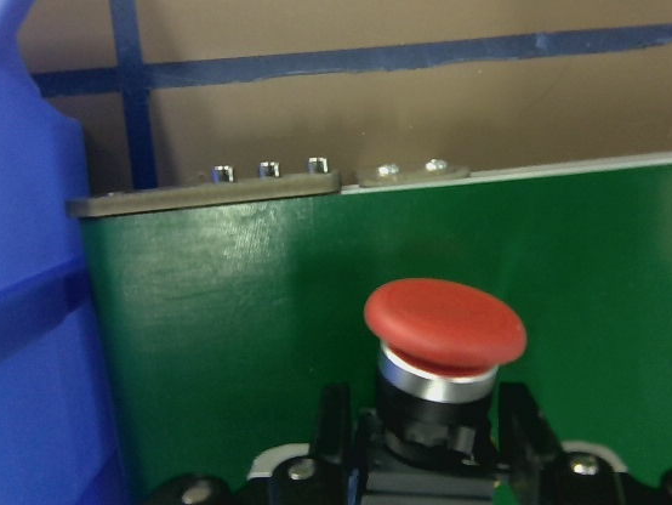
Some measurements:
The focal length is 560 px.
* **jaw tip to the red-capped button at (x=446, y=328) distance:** 37 millimeters
